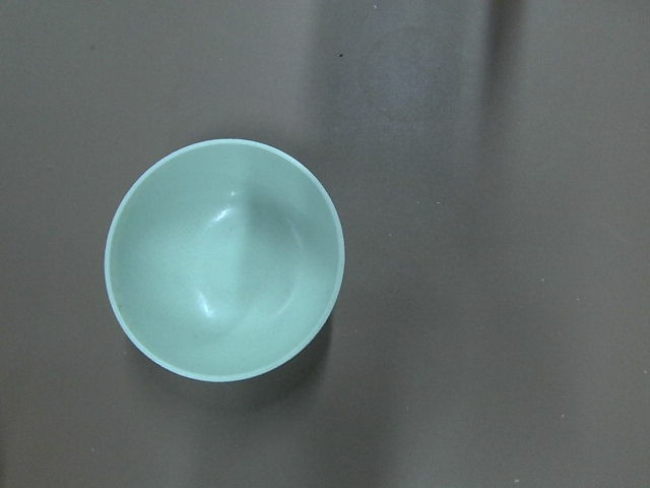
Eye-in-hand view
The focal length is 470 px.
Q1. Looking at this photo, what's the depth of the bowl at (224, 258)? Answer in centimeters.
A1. 31.1 centimeters.

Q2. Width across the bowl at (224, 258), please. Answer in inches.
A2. 5.2 inches.

